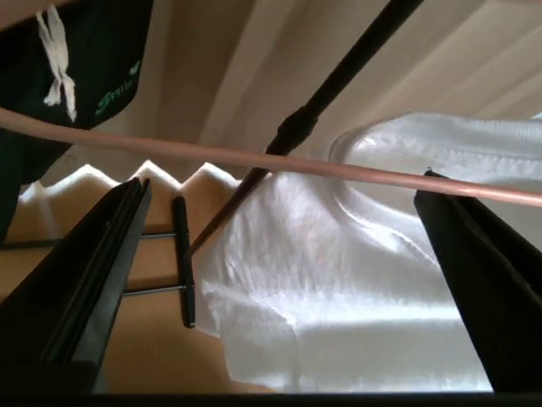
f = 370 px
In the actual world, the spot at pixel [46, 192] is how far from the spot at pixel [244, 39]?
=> 79.0 centimeters
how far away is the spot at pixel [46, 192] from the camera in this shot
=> 105.5 centimeters
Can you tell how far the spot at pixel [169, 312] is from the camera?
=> 109.9 centimeters
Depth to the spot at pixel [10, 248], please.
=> 97.9 centimeters
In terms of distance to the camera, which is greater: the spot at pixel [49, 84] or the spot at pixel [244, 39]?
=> the spot at pixel [244, 39]
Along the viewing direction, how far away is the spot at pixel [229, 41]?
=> 65.3 centimeters
